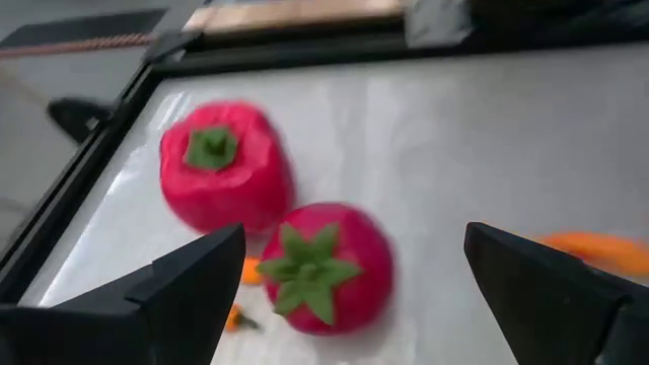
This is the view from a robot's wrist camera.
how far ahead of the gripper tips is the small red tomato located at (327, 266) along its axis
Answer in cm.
Approx. 2.2 cm

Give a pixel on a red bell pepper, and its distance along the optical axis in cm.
(224, 166), 17.0 cm

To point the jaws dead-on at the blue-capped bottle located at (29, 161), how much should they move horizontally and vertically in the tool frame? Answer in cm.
Not in frame

